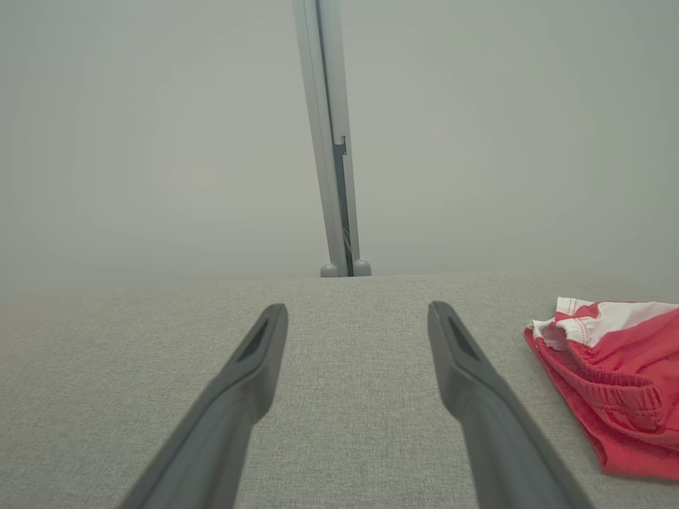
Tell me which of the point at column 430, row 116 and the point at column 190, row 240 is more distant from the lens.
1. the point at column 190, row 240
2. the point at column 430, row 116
1.
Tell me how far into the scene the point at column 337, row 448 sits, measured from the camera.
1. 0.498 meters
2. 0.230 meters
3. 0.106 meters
2.
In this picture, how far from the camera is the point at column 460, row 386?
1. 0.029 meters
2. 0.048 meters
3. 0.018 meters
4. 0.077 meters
4.
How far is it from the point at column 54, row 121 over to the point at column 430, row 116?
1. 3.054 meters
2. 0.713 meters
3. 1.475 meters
2.
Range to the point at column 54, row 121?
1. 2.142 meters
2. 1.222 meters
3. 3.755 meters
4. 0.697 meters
4.
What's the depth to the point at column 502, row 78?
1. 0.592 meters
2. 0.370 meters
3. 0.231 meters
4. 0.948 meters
1.
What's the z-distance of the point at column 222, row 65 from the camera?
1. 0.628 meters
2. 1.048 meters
1.
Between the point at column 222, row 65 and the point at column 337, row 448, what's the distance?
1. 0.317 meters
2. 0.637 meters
2.
